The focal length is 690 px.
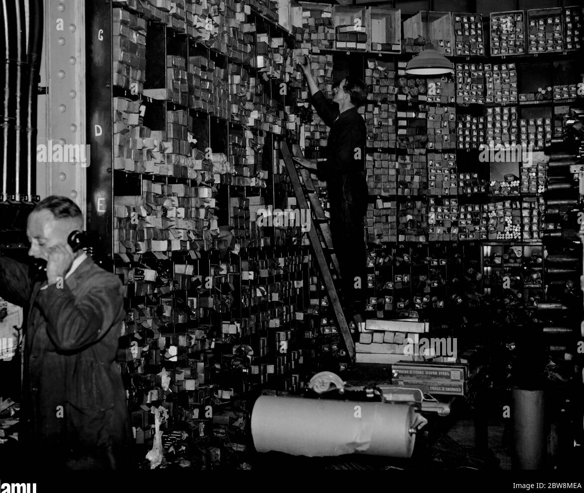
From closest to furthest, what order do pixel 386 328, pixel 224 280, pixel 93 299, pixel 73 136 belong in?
pixel 93 299
pixel 73 136
pixel 386 328
pixel 224 280

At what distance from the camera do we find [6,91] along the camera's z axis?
151 inches

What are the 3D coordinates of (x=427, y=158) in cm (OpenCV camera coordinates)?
(186, -121, 950)

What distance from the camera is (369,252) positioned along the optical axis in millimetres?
9350

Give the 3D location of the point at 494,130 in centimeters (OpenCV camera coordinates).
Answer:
(282, -162, 967)

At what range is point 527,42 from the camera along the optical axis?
31.4 feet

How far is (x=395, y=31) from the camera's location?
9389mm

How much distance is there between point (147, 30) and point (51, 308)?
2824 mm

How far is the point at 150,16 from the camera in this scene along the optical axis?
493cm

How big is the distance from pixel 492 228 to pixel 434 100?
6.32ft

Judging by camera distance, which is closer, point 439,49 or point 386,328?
point 386,328

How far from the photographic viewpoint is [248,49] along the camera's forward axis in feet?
22.3

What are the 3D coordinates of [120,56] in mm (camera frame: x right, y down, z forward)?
(-1134, -1252, 4553)

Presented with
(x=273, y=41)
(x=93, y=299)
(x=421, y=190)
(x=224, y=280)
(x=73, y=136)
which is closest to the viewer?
(x=93, y=299)

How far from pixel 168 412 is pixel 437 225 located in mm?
5471

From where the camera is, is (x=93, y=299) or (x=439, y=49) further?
(x=439, y=49)

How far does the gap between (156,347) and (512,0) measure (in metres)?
8.13

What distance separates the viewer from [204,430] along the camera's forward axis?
18.4 ft

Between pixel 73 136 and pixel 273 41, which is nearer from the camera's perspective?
pixel 73 136

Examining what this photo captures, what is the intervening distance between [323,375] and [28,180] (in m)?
2.02

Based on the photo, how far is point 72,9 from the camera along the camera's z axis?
14.4 ft

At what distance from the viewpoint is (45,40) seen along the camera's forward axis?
4.40 meters

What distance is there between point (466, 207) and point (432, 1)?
323cm
